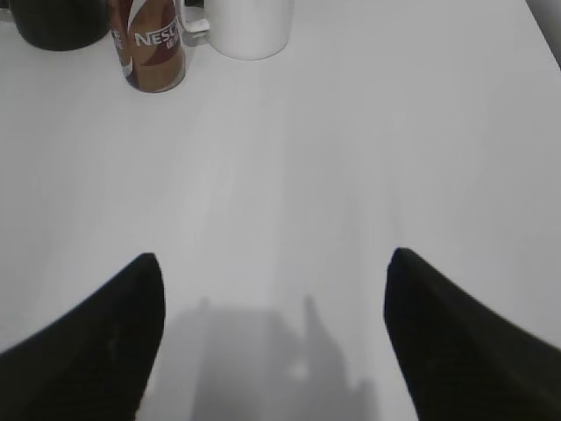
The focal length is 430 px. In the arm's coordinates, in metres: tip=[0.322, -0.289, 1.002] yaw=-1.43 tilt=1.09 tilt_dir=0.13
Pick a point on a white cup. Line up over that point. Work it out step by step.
White cup: pixel (248, 30)
Going straight down, the gripper lands at: (269, 411)
Offset right in the image ≈ -0.019 m
Offset up in the image ≈ 0.310 m
Image right, in the arm's axes = (cos(yaw), sin(yaw)) = (cos(-1.43), sin(-1.43)) = (0.140, -0.990)
Image up, in the arm's axes = (-sin(yaw), cos(yaw)) = (0.990, 0.140)
Move = offset right * image right + offset up * image up = -0.019 * (0.140, -0.990) + 0.310 * (0.990, 0.140) = (0.304, 0.062) m
New position = tip + move = (0.322, -0.289) + (0.304, 0.062) = (0.626, -0.227) m
Distance to move = sqrt(0.304^2 + 0.062^2) = 0.310 m
Lined up to begin with (within 0.02 m)? 0.310 >= 0.02, so no
